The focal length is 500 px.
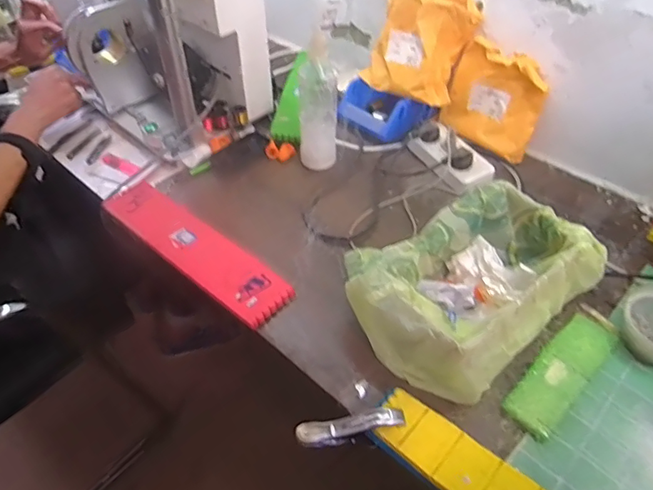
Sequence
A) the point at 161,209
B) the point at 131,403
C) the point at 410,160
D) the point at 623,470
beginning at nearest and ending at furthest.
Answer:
the point at 623,470 < the point at 161,209 < the point at 410,160 < the point at 131,403

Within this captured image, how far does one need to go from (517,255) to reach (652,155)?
0.283m

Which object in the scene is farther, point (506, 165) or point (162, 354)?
point (162, 354)

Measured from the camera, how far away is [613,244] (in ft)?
2.419

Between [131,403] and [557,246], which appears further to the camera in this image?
[131,403]

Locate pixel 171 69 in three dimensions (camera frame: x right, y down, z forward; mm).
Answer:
(-241, -273, 780)

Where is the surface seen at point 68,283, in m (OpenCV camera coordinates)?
(-0.468, 0.070, 0.908)

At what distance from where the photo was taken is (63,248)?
3.016 feet

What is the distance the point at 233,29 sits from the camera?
2.611 feet

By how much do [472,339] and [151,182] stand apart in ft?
1.907

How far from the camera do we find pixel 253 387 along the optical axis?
1.221 m

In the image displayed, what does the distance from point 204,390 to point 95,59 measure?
2.487ft

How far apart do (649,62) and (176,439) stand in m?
1.144

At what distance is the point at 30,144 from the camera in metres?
0.792

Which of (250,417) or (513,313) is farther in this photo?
(250,417)

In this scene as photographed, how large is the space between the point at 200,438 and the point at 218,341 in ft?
0.762

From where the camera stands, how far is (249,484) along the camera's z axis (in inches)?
44.41

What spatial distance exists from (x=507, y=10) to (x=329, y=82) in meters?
0.308

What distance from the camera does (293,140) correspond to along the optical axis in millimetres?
890

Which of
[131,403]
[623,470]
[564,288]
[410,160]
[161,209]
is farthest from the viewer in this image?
[131,403]

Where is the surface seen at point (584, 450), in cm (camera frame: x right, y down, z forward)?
(27.2, 21.8, 52.9)

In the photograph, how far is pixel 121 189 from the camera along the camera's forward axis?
0.811m

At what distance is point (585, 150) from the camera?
0.822m
